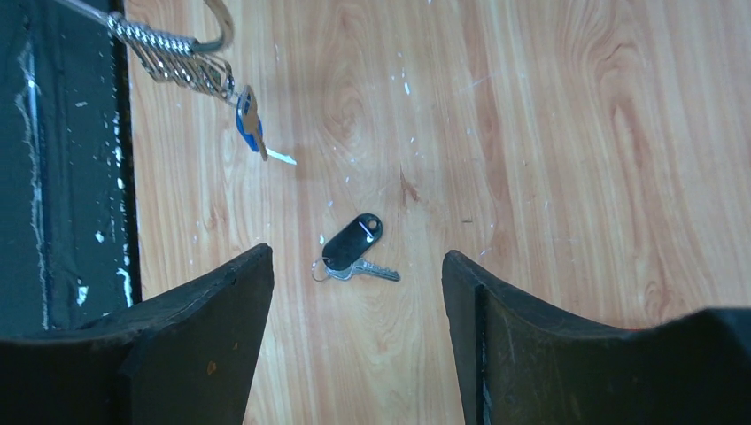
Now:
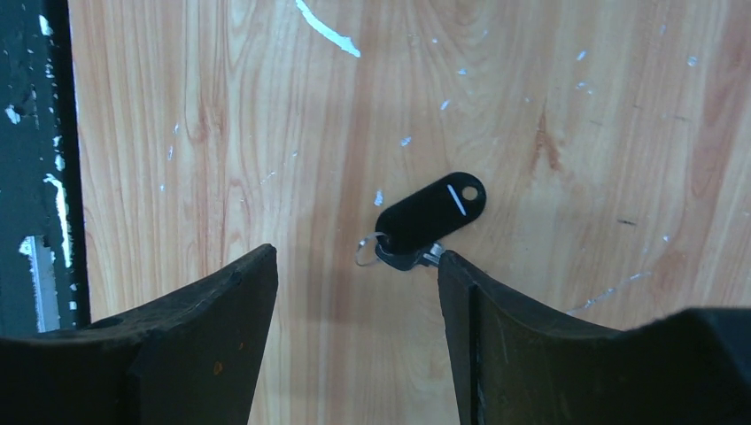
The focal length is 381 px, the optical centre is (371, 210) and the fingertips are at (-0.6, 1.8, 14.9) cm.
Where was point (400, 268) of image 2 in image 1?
[343, 279]
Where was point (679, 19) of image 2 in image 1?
[454, 112]
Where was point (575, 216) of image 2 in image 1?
[436, 224]
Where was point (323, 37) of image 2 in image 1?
[275, 158]
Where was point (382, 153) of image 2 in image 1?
[318, 213]
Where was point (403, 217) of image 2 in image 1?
[337, 245]
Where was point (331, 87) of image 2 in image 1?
[283, 182]
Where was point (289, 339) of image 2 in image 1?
[282, 345]
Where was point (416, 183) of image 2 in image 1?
[341, 225]
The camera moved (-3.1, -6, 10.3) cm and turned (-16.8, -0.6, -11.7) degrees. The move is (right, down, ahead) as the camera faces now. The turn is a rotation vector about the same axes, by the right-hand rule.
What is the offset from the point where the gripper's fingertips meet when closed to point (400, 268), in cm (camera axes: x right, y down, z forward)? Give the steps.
Same point in image 1: (343, 279)
Lens distortion: small
Without the rotation = (343, 279) rotated by (16.8, 0.6, 11.7) degrees = (345, 160)
Parallax in y = 160 - 268 = -108 px
Pixels from centre = 160 - 210 = -50 px
Depth = (focal length · move down - pixels from centre · move ahead) / parallax = (381 · (-6) - (-50) · 10.3) / (-108) = (-2286 - (-515)) / (-108) = -1771 / (-108) = 16.4 cm
Right of the camera = (x - centre x) · depth / focal length = (400 - 371) · 16.4 / 381 = 1.2 cm
Down from the camera = (y - centre y) · depth / focal length = (268 - 210) · 16.4 / 381 = 2.5 cm
Offset = (right, down, depth) - fingertips = (1.2, 2.5, 16.4) - (-0.6, 1.8, 14.9) = (1.8, 0.7, 1.5) cm
Between the fingers? maybe
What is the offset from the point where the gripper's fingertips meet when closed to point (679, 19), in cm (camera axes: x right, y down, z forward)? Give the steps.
Same point in image 1: (454, 112)
Lens distortion: small
Without the rotation = (454, 112) rotated by (16.8, 0.6, 11.7) degrees = (502, 3)
Parallax in x = 502 - 679 = -177 px
Pixels from centre = 502 - 371 = 131 px
Depth = (focal length · move right - pixels from centre · move ahead) / parallax = (381 · (-3.1) - 131 · 10.3) / (-177) = (-1181.1 - 1349.3) / (-177) = -2530.4 / (-177) = 14.3 cm
Right of the camera ≈ 11.7 cm
Down from the camera ≈ -7.3 cm
Offset = (right, down, depth) - fingertips = (11.7, -7.3, 14.3) - (-0.6, 1.8, 14.9) = (12.3, -9.1, -0.6) cm
Between the fingers? no
